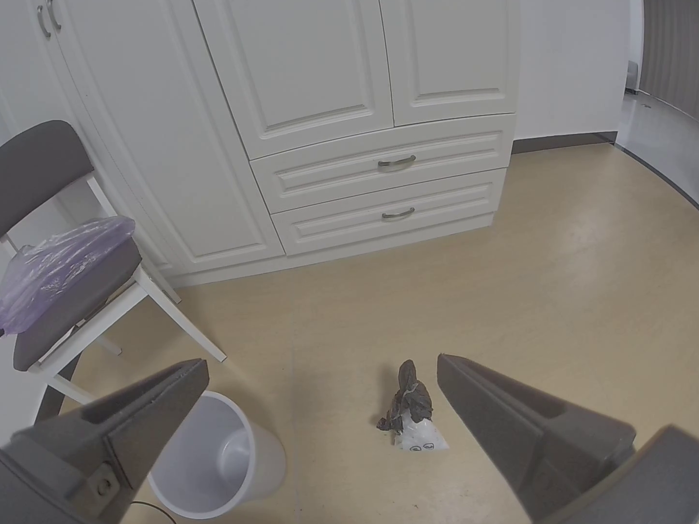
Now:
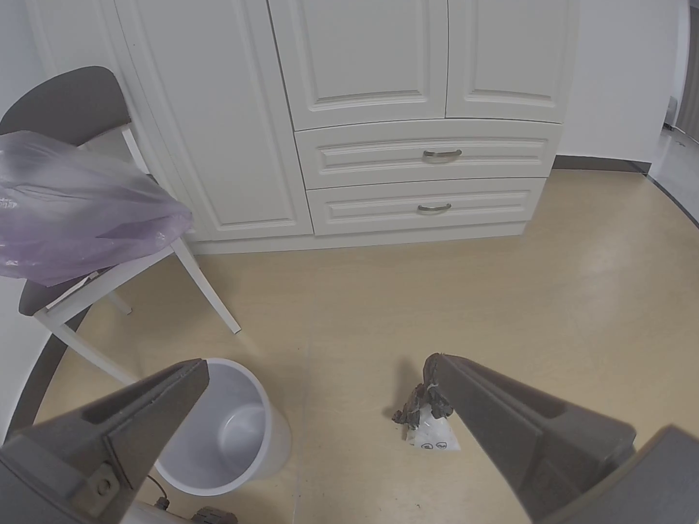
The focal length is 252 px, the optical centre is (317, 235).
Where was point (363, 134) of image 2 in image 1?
[316, 154]
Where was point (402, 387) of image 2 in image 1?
[385, 394]
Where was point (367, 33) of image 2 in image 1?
[305, 56]
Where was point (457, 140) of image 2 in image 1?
[410, 146]
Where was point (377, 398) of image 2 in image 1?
[363, 408]
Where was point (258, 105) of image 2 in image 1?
[211, 140]
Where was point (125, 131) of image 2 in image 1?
[90, 179]
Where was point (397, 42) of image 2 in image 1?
[336, 61]
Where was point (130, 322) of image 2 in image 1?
[122, 363]
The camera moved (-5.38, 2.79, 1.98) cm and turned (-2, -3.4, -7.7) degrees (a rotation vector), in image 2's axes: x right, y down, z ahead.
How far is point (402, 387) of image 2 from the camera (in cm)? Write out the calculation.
Same point in image 1: (385, 394)
Lens distortion: too large to triangulate
Estimated depth ≈ 52.4 cm
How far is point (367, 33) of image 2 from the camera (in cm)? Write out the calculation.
Same point in image 1: (305, 56)
Lens distortion: too large to triangulate
Estimated depth ≈ 46.2 cm
